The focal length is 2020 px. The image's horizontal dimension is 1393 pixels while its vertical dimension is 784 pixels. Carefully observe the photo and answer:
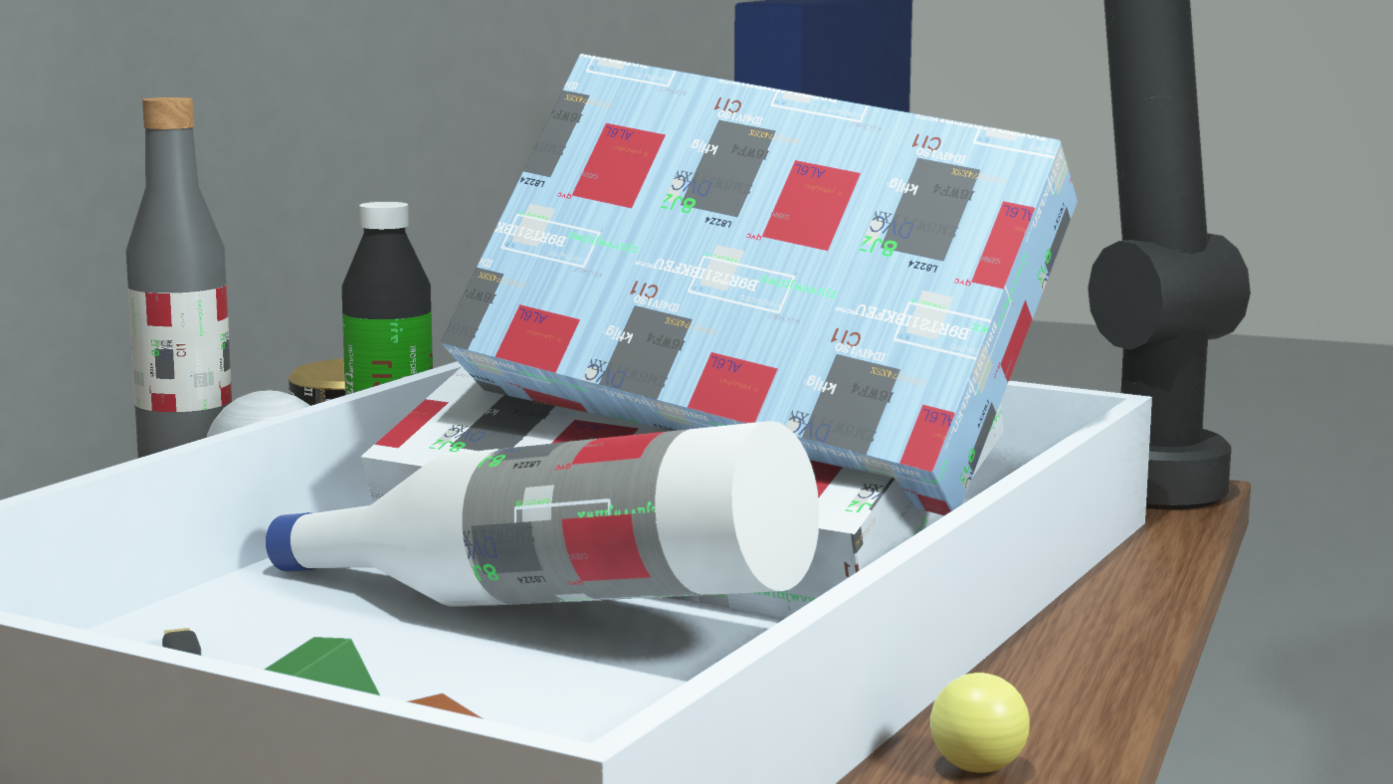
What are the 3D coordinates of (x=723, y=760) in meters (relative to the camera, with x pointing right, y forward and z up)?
(0.010, 0.716, -0.131)

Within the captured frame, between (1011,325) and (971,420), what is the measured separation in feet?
0.185

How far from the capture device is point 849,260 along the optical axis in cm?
101.9

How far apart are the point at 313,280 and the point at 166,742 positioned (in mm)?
3452

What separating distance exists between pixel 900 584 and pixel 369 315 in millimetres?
507

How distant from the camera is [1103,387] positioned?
478.8 cm

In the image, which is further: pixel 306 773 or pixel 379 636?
pixel 379 636

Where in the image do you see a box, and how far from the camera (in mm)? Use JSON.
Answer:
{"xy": [769, 269], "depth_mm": 1031}

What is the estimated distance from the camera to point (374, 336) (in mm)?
1246

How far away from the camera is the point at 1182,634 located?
38.69 inches

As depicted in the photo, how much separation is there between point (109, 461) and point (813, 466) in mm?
2967

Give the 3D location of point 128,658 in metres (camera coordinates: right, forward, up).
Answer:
(-0.207, 0.735, -0.097)

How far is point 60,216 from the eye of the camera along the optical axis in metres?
3.575

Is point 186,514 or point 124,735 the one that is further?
point 186,514

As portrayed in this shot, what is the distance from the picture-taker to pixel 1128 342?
119.0 cm

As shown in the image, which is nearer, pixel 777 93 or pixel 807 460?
pixel 807 460

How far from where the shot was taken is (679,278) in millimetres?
1046

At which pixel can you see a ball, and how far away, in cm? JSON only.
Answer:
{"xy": [979, 722], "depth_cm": 79.9}

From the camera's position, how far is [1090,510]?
107.1 cm
